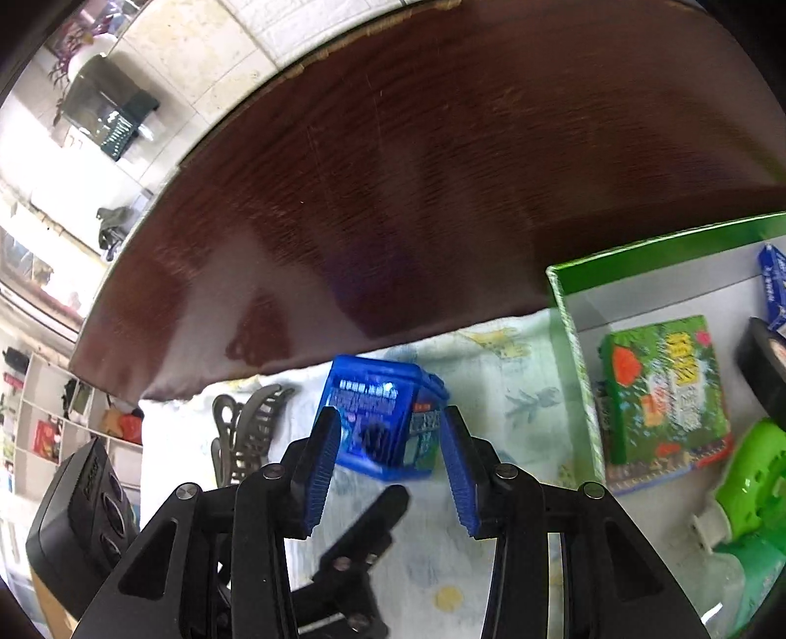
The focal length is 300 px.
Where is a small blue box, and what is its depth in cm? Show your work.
Location: (391, 404)
Edge pixels: (369, 475), (391, 361)
Size in pixels = √((391 − 369)² + (475 − 361)²) = 116 px
Actual size ≈ 5.4 cm
Depth = focal length × actual size ÷ size in pixels = 300 × 5.4 ÷ 116 = 14.0 cm
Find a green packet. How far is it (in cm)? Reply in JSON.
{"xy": [645, 402], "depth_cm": 9.0}
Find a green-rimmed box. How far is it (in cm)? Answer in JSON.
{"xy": [631, 300], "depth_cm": 11.6}
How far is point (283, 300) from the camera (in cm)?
14.4
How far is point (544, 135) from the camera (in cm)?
7.0
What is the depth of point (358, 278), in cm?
13.2
